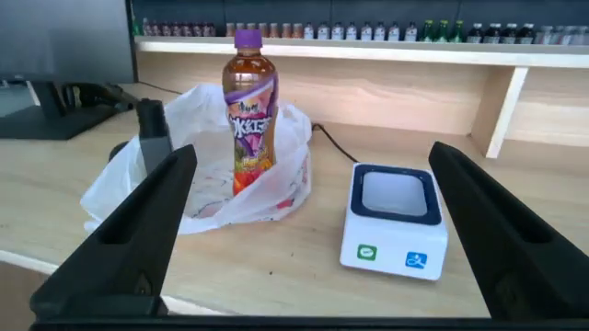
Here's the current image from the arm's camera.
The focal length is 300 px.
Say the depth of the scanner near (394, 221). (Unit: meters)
0.289 m.
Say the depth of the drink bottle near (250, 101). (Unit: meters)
0.322 m.
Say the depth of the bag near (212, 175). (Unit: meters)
0.473 m.
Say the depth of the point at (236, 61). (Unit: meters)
0.326 m.
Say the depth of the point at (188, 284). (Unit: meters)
0.298 m.
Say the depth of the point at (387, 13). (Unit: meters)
1.803 m.
